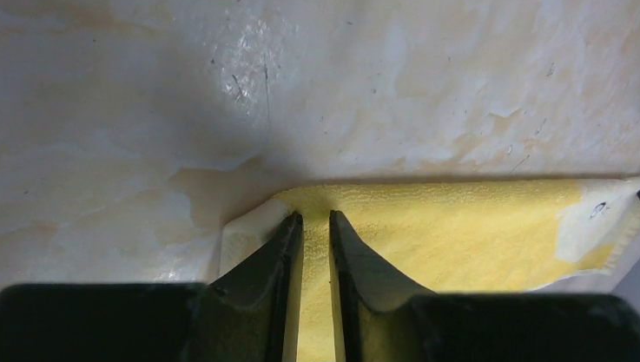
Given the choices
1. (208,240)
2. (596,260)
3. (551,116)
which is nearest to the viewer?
(208,240)

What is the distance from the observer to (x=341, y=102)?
0.444 ft

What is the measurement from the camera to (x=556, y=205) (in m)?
0.279

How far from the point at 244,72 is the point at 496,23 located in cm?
11.2

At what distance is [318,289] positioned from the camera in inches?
6.91

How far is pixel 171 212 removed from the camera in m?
0.122

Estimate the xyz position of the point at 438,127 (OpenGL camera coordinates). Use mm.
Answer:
(54, 25, -171)

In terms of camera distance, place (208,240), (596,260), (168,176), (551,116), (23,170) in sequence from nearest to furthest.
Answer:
(23,170), (168,176), (208,240), (551,116), (596,260)

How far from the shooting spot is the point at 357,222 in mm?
168

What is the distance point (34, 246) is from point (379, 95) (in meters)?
0.122

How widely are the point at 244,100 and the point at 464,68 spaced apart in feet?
0.324

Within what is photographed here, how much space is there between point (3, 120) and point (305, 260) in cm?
11.1

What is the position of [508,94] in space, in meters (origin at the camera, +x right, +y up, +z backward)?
(0.094, 0.043, -0.187)

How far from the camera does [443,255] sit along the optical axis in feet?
0.749

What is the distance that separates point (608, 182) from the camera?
328mm

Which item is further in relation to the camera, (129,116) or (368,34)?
(368,34)

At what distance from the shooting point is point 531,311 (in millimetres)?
33

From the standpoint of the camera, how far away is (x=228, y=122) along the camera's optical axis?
0.116 metres

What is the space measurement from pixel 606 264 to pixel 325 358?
448 mm

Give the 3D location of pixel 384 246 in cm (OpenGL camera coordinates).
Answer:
(3.2, -3.3, -18.8)

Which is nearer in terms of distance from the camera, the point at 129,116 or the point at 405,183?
the point at 129,116

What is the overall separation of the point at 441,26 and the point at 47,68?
127mm

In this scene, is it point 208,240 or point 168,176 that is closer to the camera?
point 168,176
